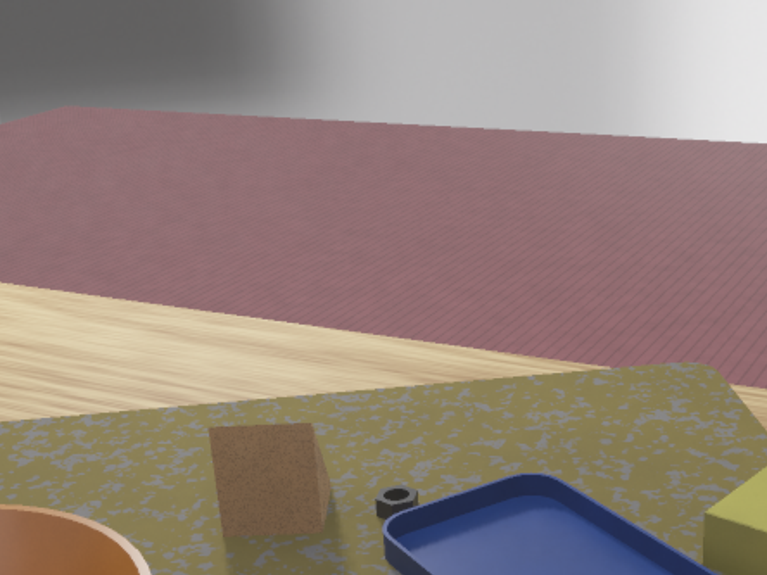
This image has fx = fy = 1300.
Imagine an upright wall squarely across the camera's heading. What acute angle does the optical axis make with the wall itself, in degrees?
72
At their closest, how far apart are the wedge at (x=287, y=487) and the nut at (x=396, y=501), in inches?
0.8
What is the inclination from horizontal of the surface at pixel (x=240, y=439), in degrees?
90
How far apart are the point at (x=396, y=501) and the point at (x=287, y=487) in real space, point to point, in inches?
1.8
